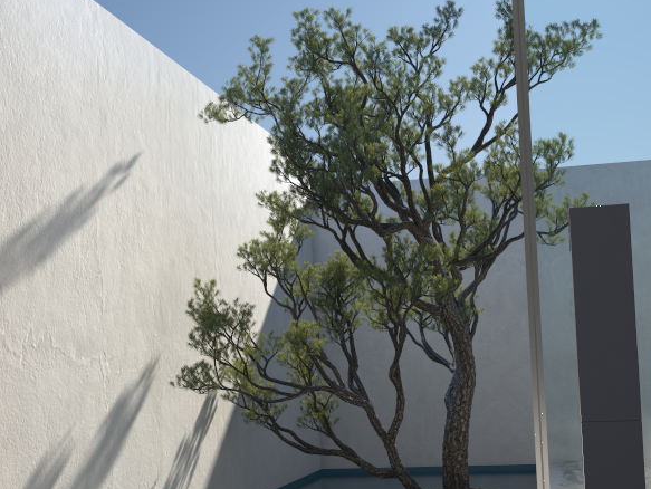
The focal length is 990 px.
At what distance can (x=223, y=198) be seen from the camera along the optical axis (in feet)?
23.9

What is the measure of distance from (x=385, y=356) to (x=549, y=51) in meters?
6.19

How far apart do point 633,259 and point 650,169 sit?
32 cm

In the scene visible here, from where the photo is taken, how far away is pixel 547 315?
3.40 metres

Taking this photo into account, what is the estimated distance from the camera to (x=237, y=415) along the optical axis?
7.21 m

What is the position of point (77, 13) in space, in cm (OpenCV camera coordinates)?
(-129, -119, 529)

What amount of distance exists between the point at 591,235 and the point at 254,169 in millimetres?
7240

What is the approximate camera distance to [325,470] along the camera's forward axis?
945 cm

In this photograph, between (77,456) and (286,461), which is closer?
(77,456)

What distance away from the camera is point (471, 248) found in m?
6.65

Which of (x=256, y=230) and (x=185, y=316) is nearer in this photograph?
(x=185, y=316)

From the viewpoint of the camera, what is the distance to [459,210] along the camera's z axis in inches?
220

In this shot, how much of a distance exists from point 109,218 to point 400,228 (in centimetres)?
172

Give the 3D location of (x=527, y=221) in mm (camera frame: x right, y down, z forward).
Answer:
(706, -79, 3443)

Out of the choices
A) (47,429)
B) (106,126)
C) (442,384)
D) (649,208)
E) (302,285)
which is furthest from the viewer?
(442,384)

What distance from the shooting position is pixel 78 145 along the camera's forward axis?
517cm

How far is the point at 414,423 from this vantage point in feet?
30.5

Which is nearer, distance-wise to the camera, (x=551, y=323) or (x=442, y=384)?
(x=551, y=323)

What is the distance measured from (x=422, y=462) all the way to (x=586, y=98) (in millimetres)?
6327

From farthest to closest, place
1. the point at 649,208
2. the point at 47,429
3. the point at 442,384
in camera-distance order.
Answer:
1. the point at 442,384
2. the point at 47,429
3. the point at 649,208

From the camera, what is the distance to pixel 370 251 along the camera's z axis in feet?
31.5

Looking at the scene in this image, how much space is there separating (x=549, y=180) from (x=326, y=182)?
2410 millimetres

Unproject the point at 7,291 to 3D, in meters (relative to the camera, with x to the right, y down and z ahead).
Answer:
(-1.40, 0.21, 4.40)
